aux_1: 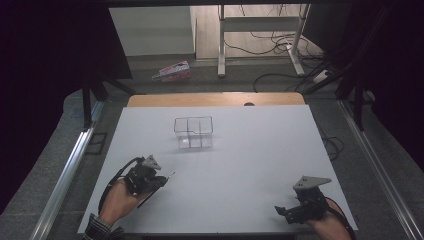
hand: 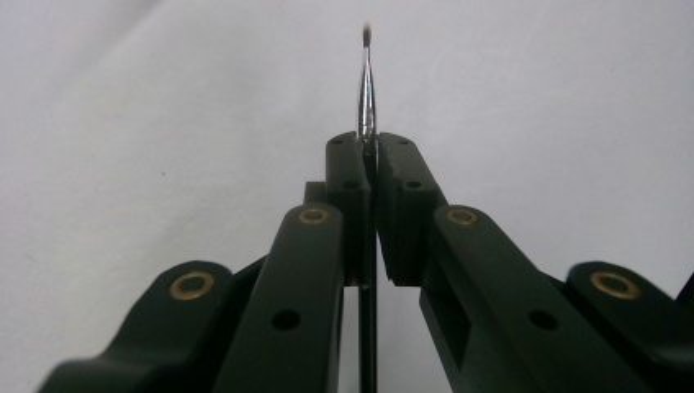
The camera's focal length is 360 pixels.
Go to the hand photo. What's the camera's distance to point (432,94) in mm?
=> 166mm.
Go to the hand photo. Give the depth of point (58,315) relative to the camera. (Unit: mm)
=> 142mm.
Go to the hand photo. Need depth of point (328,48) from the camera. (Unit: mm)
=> 167mm.
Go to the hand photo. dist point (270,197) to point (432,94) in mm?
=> 88mm.
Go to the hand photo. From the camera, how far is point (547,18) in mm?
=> 176mm.
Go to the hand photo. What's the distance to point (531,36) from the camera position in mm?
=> 174mm.
